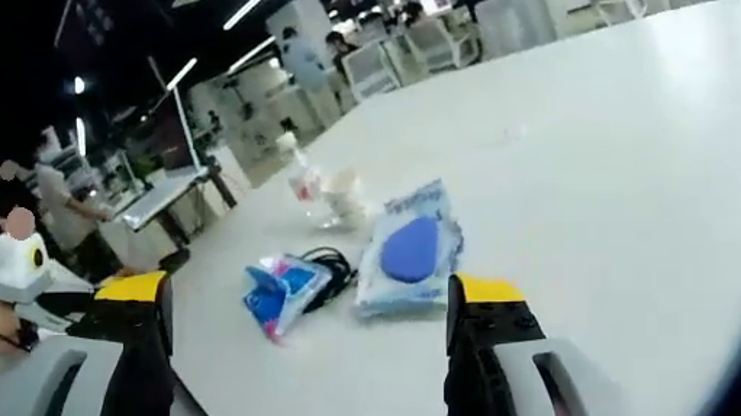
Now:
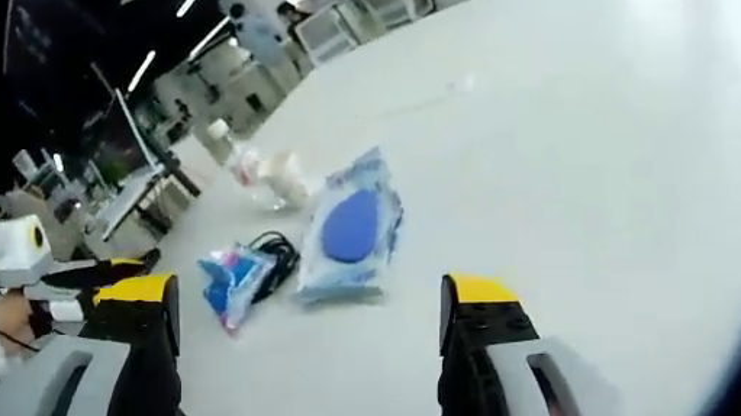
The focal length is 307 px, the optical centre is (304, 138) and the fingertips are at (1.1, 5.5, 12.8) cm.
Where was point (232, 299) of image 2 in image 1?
[286, 307]
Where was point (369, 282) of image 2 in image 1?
[437, 299]
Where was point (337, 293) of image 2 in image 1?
[402, 308]
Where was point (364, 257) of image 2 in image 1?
[424, 278]
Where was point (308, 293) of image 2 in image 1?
[369, 307]
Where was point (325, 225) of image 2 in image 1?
[385, 245]
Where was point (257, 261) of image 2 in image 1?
[314, 273]
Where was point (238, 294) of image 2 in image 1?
[292, 303]
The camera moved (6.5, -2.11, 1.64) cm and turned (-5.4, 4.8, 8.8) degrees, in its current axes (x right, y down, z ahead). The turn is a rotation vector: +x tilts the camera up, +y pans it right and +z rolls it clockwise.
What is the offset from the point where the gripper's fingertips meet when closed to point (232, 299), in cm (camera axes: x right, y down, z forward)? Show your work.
Match in image 1: (286, 307)
Lens distortion: too large to triangulate
Estimated depth ≈ 31.9 cm
Right of the camera ≈ -8.4 cm
Down from the camera ≈ 18.9 cm
From the fingertips = (right, down, depth) − fingertips = (-8.4, 18.9, 31.9) − (1.1, 5.5, 12.8) = (-9.5, 13.4, 19.1) cm
If I closed now, would that point be between the fingertips? no
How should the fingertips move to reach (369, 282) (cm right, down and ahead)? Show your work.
Match in image 1: (437, 299)
Lens distortion: too large to triangulate
Estimated depth ≈ 25.3 cm
Right of the camera ≈ 5.9 cm
Down from the camera ≈ 13.1 cm
From the fingertips = (right, down, depth) − fingertips = (5.9, 13.1, 25.3) − (1.1, 5.5, 12.8) = (4.8, 7.6, 12.5) cm
If I closed now, would that point be between the fingertips? no
